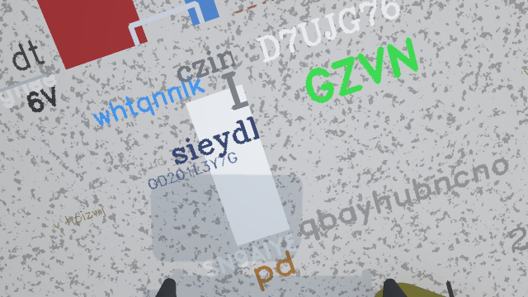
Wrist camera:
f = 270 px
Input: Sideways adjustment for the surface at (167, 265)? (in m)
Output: Best guess: 0.059 m left.
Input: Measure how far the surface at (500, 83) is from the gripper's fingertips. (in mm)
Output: 149 mm in a straight line.
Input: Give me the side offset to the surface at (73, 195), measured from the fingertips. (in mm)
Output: Just about 105 mm left.
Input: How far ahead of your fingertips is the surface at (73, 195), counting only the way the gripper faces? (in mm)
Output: Roughly 21 mm ahead of the tips.
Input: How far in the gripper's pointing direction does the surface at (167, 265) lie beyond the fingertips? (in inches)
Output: Estimated 0.8 in.
